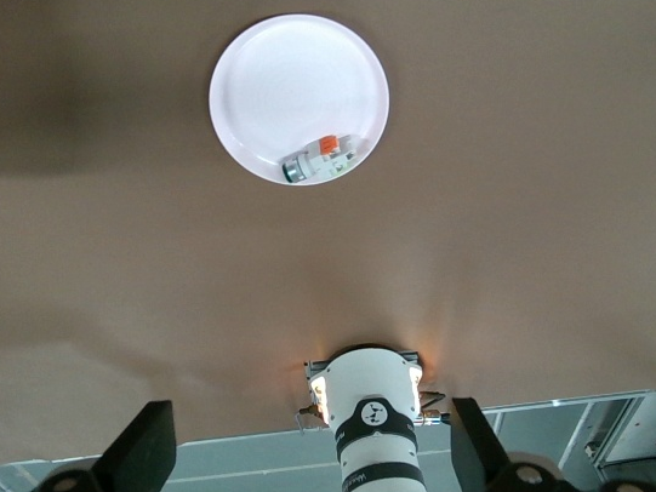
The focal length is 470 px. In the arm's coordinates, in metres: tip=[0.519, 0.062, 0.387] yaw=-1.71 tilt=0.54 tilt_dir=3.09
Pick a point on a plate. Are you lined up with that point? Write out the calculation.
Plate: pixel (298, 79)
Spot straight below the gripper: (306, 61)
Offset right in the image ≈ -0.009 m
Offset up in the image ≈ -0.017 m
Image right, in the arm's axes = (cos(yaw), sin(yaw)) = (cos(-1.71), sin(-1.71)) = (-0.139, -0.990)
Image up, in the arm's axes = (-sin(yaw), cos(yaw)) = (0.990, -0.139)
Move = offset right · image right + offset up · image up = -0.009 · (-0.139, -0.990) + (-0.017) · (0.990, -0.139) = (-0.016, 0.011) m
Goal = tip + move = (0.519, 0.062) + (-0.016, 0.011) = (0.503, 0.073) m
Length of the move = √((-0.016)² + 0.011²) = 0.019 m
Lined up (within 0.02 m)? 0.019 < 0.02, so yes
